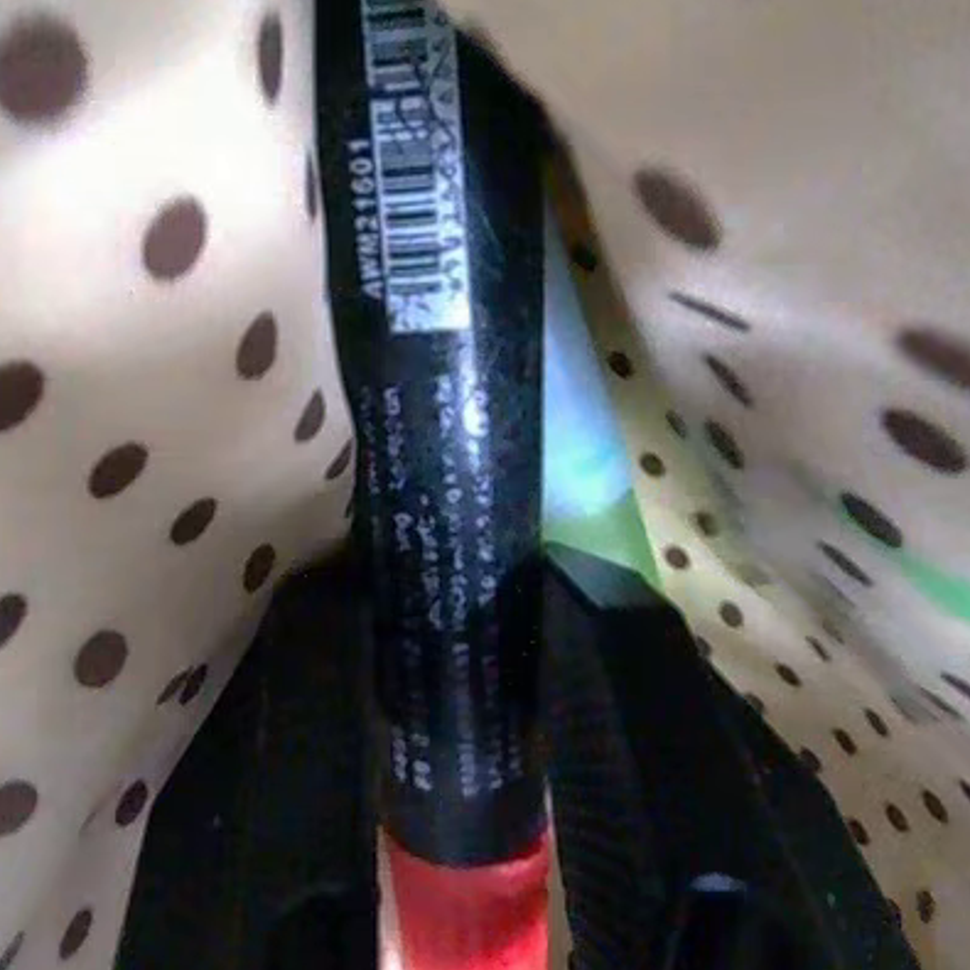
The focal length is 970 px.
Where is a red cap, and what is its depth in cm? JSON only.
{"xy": [475, 922], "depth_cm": 11.2}
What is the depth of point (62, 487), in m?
0.06
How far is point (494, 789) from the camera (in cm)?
10.1
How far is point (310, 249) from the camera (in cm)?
7.2
